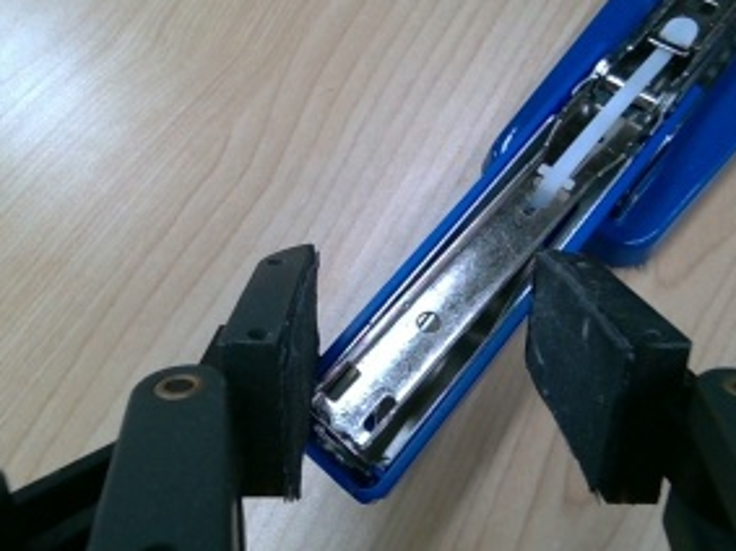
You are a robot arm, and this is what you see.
How much farther from the camera is the point at (x=50, y=406) than the point at (x=602, y=297) (mm)?

63 mm

How much farther from the camera is the point at (x=635, y=24) than the point at (x=435, y=502) (mm)?

36 mm

How much farther from the camera is the point at (x=341, y=232) than the point at (x=451, y=365) (mm)?

28 mm

What's the camera's distance to the white plastic pusher at (x=615, y=100) (mm)?

145 mm

Let me know the depth of the point at (x=534, y=430). Report lengths in mm.

128 mm

